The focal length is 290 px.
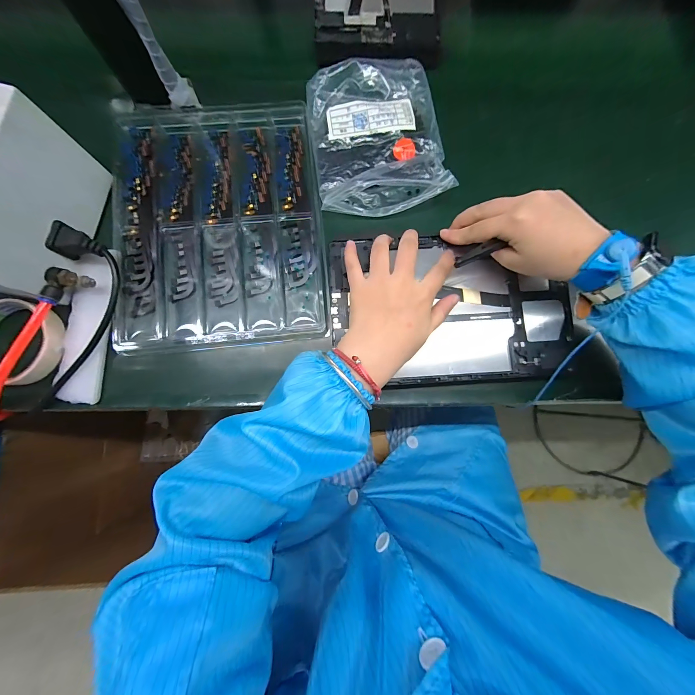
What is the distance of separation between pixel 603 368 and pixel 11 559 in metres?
0.89

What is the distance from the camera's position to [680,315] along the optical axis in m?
0.21

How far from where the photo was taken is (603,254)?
0.22 metres

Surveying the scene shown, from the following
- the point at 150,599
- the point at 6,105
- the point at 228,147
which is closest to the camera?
the point at 150,599

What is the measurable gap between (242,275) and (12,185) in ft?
0.63

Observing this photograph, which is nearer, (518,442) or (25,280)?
(25,280)

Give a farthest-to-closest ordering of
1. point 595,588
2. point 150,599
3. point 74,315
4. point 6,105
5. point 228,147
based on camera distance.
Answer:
point 595,588
point 228,147
point 74,315
point 6,105
point 150,599

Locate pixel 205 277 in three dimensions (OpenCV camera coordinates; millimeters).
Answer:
(-152, -75, 315)

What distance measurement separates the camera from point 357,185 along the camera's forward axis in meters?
0.30

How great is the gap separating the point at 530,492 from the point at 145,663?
1183 mm

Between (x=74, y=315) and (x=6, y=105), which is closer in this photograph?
(x=6, y=105)

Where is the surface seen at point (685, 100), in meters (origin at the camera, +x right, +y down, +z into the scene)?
(0.423, -0.309, 0.367)

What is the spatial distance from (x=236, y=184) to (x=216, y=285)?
0.12 metres

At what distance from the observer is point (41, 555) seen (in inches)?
20.78

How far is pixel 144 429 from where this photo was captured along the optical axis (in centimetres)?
79.0

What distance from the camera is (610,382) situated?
0.976 ft

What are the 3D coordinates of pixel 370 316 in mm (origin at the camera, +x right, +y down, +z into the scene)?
(19, -26, 246)

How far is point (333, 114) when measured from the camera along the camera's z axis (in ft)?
1.08

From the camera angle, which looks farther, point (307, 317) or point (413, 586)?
point (307, 317)

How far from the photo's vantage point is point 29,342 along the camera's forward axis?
284 millimetres

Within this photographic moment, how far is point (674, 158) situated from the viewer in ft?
1.18

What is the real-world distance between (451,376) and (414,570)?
173 millimetres

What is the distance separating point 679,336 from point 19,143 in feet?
1.76
